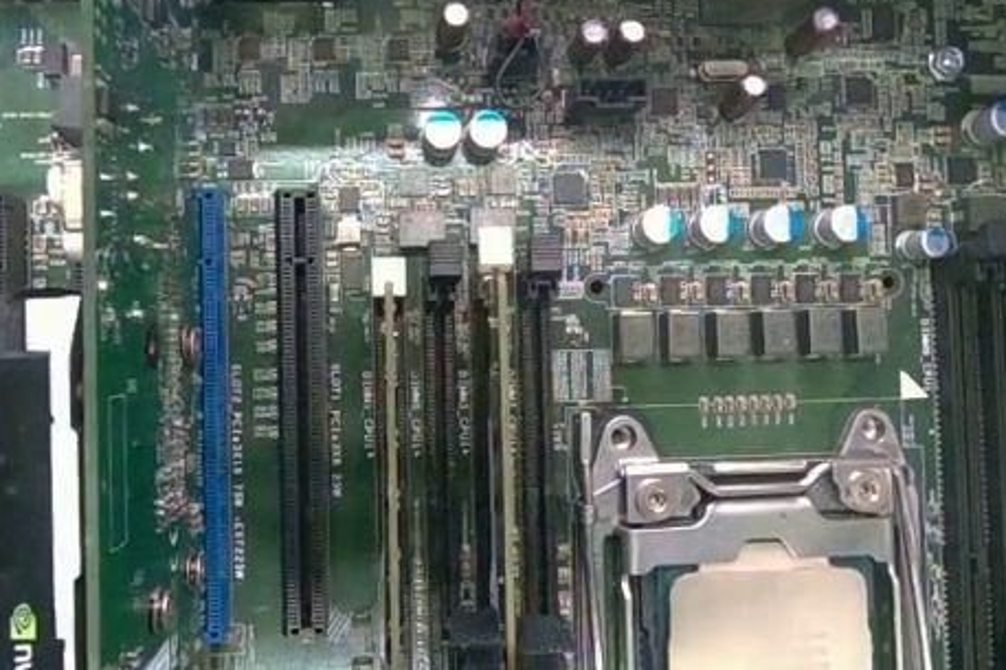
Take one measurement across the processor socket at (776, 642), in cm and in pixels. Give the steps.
True span ≈ 4.4 cm
Edges: (668, 640), (873, 645)
Span in the image = √((873 - 668)² + (645 - 640)²) = 205 px
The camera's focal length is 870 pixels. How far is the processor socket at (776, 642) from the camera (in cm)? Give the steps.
Distance from the camera = focal length × true span / span in the image = 870 × 4.4 / 205 = 18.7 cm
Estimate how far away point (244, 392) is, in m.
0.182
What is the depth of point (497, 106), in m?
0.188
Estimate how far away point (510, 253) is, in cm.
17.0
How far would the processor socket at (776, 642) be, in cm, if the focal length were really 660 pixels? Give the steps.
Distance from the camera = focal length × true span / span in the image = 660 × 4.4 / 205 = 14.2 cm
